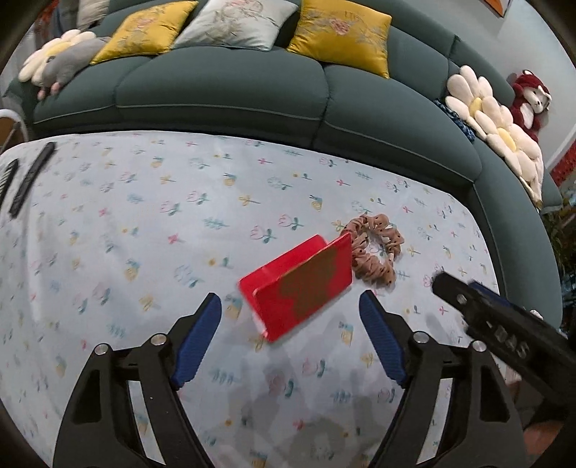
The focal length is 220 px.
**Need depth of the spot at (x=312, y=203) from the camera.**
Looks like 23.6 cm.

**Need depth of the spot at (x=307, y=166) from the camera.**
Looks like 26.5 cm.

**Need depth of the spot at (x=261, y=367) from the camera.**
Looks like 14.7 cm.

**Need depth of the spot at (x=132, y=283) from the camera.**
Looks like 15.4 cm.

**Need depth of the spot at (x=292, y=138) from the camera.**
Looks like 63.2 cm.

